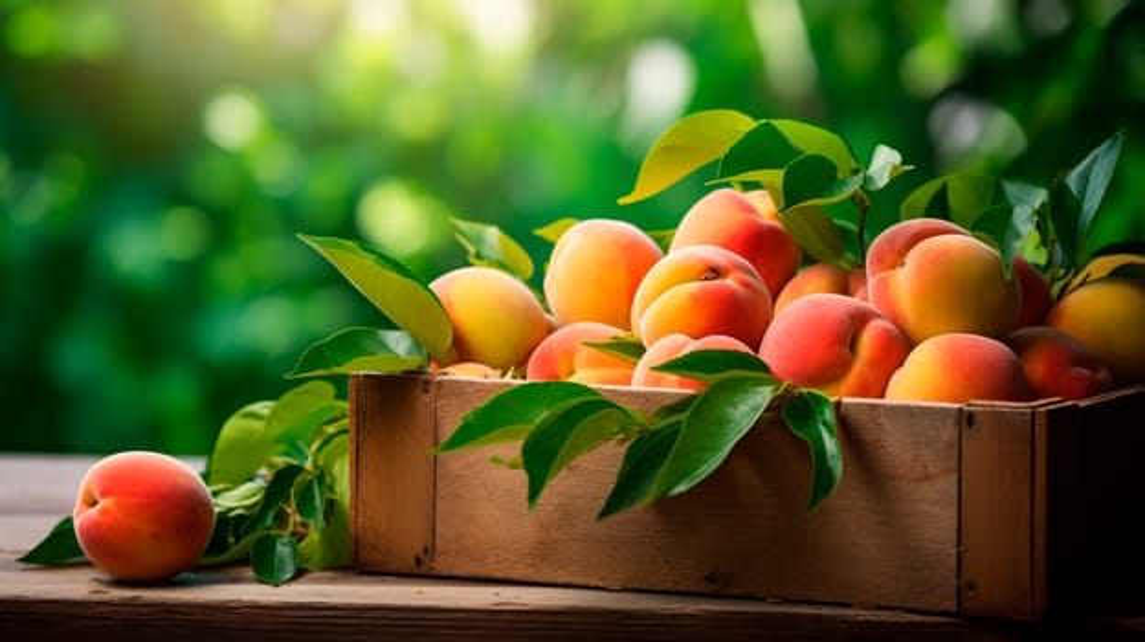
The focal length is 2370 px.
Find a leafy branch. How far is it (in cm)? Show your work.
Location: (655, 435)
Opposite edges: (439, 446), (832, 420)
Size in pixels = √((832 - 439)² + (446 - 420)²) = 394 px
Actual size ≈ 17.5 cm
Depth = focal length · actual size / size in pixels = 2370 · 17.5 / 394 = 105.3 cm
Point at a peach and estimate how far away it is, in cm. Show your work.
Location: (833, 345)
Opposite edges: (764, 334), (905, 356)
Size in pixels = √((905 - 764)² + (356 - 334)²) = 143 px
Actual size ≈ 6.6 cm
Depth = focal length · actual size / size in pixels = 2370 · 6.6 / 143 = 109.4 cm
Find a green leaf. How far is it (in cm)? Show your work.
Location: (512, 413)
Opposite edges: (437, 448), (582, 384)
Size in pixels = √((582 - 437)² + (448 - 384)²) = 158 px
Actual size ≈ 7.1 cm
Depth = focal length · actual size / size in pixels = 2370 · 7.1 / 158 = 106.5 cm
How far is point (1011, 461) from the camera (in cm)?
104.7
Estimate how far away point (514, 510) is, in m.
1.148
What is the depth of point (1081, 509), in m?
1.082
